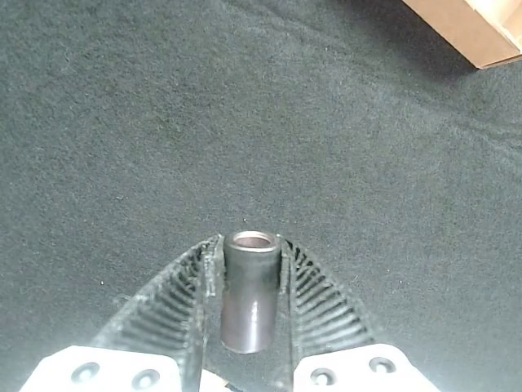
Estimate the sleeve @ column 250, row 286's real width, not how big it looks in the image. A rough figure will do. -> 18 mm.
The sleeve @ column 250, row 286 — real length? A rough figure will do. -> 41 mm.
For this image, determine the depth of the sleeve @ column 250, row 286. A rough figure will do. -> 121 mm.
